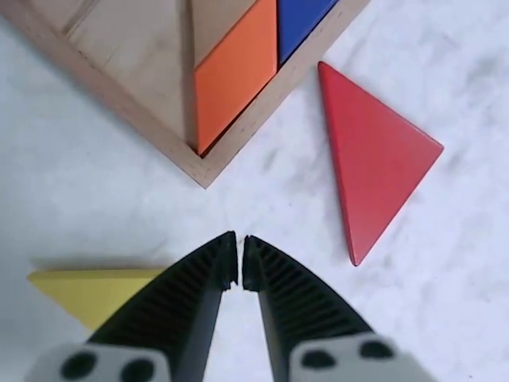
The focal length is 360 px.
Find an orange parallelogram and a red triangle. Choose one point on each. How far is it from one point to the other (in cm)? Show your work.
Orange parallelogram: pixel (239, 67), depth ≈ 15.1 cm
Red triangle: pixel (382, 155), depth ≈ 16.5 cm
Difference in the image plane ≈ 7.4 cm
Depth difference = 16.5 − 15.1 = 1.4 cm
Total distance = √(difference in the image plane² + depth difference²) = √(7.4² + 1.4²) = 7.5 cm
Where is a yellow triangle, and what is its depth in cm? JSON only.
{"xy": [91, 294], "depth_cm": 17.2}
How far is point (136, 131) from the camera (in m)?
0.164
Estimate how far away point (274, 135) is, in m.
0.168
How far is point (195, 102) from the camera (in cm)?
15.8
